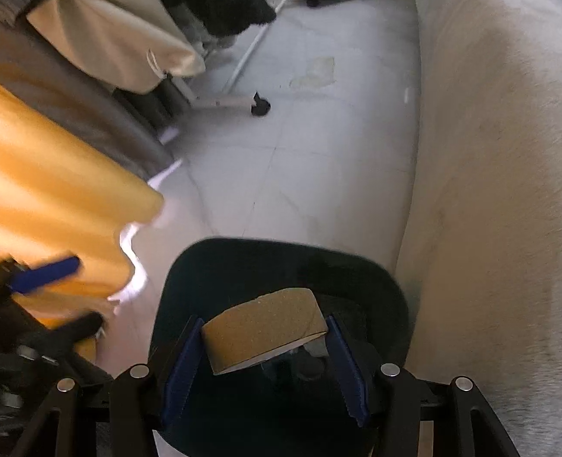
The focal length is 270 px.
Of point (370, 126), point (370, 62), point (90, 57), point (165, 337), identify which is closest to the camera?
point (165, 337)

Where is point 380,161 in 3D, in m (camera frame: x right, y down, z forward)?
(0.205, -0.139, 0.509)

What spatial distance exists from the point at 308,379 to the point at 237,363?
0.381 metres

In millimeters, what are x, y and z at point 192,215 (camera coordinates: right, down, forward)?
(-208, -32, 603)

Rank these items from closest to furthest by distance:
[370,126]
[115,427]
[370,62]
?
1. [115,427]
2. [370,126]
3. [370,62]

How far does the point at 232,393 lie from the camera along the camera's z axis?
32.2 cm

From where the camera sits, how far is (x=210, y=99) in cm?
63.3

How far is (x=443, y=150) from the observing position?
0.679 feet

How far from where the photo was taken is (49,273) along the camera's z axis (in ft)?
0.403

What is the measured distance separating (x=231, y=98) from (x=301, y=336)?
2.147ft

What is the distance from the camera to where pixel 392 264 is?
0.443m

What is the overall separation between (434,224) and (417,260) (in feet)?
0.132

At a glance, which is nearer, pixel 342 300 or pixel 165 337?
pixel 165 337

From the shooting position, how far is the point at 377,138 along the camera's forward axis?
1.730 feet

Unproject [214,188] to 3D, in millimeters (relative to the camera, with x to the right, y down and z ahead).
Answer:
(-156, -97, 608)

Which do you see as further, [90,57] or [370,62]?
[370,62]

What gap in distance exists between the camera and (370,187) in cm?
49.9

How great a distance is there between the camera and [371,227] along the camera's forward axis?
18.69 inches

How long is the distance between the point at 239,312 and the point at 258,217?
45.7 centimetres

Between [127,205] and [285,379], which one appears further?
[127,205]

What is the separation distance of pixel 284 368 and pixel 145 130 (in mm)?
604

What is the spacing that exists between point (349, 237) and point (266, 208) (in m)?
0.182

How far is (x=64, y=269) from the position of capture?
5.20 inches
